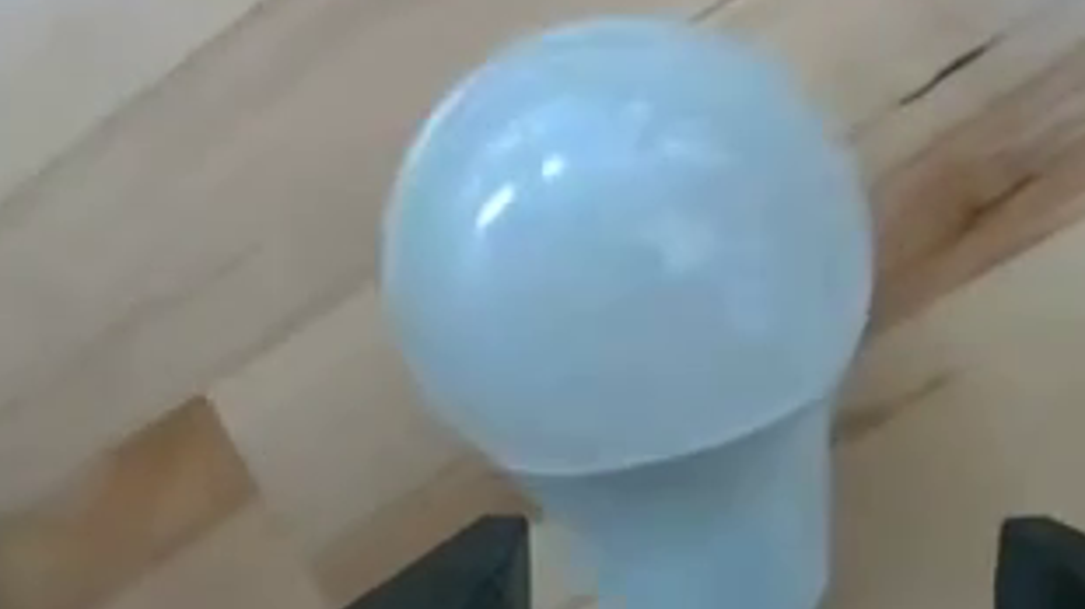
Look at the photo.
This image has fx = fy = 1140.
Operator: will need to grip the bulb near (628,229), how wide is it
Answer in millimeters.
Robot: around 48 mm
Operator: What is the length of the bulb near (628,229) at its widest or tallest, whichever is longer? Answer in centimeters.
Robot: around 7.2 cm
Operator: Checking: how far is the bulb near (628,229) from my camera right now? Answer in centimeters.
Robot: around 11.9 cm
